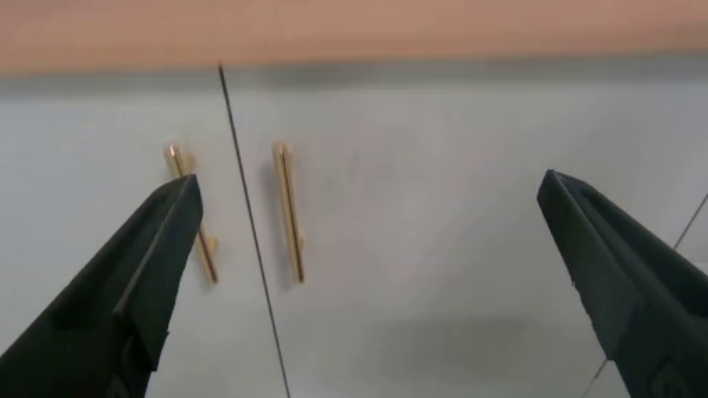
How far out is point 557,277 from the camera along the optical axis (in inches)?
18.68

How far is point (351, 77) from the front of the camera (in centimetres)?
30.9

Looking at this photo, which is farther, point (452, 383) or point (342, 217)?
point (452, 383)

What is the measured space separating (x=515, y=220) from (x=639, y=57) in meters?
0.162

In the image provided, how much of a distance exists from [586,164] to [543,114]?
7.2 centimetres

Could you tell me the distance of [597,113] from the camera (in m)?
0.340

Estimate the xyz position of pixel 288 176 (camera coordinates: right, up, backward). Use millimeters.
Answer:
(-51, 18, -352)

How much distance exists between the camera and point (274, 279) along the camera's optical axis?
458 millimetres

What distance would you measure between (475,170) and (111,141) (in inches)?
11.21

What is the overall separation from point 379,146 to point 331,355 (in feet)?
1.060

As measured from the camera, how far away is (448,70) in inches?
12.14

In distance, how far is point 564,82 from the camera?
12.60 inches

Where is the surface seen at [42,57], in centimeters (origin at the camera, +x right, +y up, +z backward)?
(-20.2, 9.1, -28.4)

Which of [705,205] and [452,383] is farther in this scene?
[452,383]

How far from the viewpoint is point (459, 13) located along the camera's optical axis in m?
0.310

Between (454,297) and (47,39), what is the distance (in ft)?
1.393

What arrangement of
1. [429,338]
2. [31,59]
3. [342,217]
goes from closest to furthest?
[31,59]
[342,217]
[429,338]

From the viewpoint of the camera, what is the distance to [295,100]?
31.9cm

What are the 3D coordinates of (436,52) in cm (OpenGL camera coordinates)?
(5.3, 9.4, -29.4)

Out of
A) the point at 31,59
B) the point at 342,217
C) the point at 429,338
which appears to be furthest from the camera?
the point at 429,338

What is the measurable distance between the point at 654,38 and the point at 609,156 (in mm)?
102

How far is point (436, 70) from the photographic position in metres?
0.308

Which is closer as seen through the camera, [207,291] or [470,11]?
[470,11]
